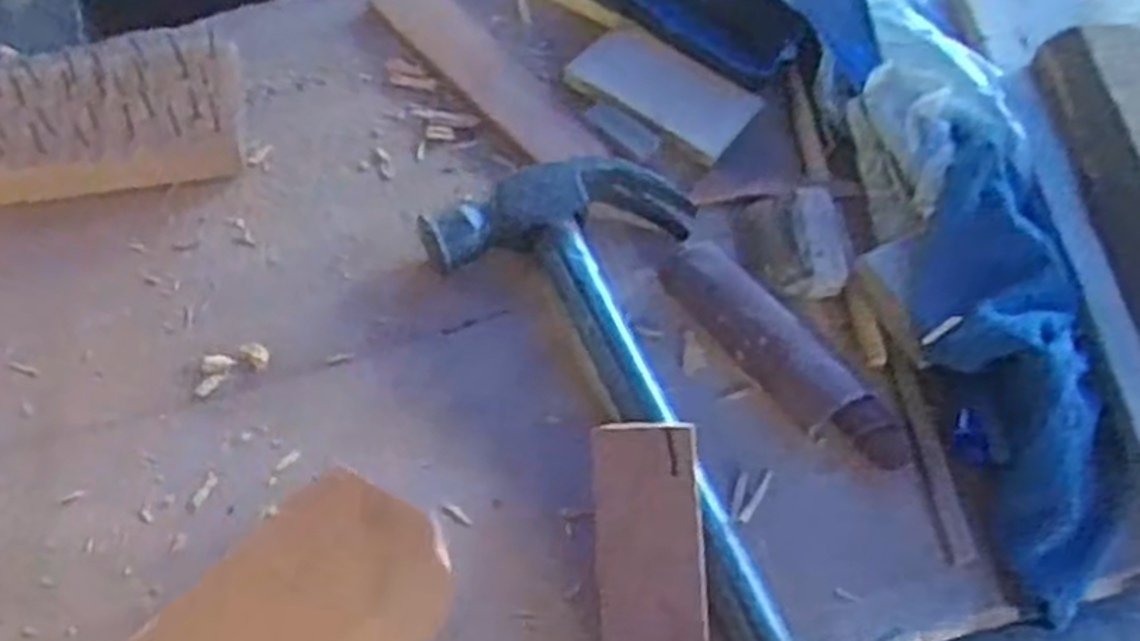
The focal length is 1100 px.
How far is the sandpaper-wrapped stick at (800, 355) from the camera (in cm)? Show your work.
Edges: (676, 249), (897, 468)
Actual span: about 13.6 cm
Apparent span = sqrt((897 - 676)^2 + (468 - 249)^2) = 311 px
Distance from the camera = focal length * actual span / apparent span = 1100 * 13.6 / 311 = 48.1 cm
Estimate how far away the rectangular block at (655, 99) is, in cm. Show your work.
Edges: (586, 47), (737, 136)
Actual span: about 8.8 cm
Apparent span = sqrt((737 - 586)^2 + (136 - 47)^2) = 175 px
Distance from the camera = focal length * actual span / apparent span = 1100 * 8.8 / 175 = 55.3 cm
